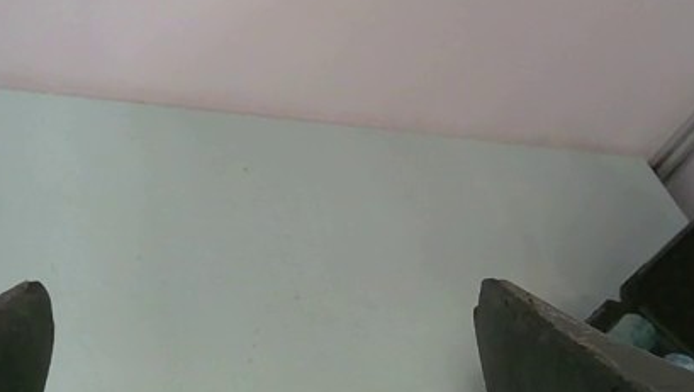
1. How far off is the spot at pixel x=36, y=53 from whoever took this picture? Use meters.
It's roughly 0.680 meters from the lens.
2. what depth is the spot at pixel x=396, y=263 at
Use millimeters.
I'd estimate 734 millimeters.
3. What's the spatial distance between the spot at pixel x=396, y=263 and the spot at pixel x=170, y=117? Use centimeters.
Best guess: 27.9 centimeters.
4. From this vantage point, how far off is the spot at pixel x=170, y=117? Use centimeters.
Estimated at 75.7 centimeters.
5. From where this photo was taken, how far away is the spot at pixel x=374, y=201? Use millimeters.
I'd estimate 787 millimeters.
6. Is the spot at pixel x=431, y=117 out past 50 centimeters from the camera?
yes
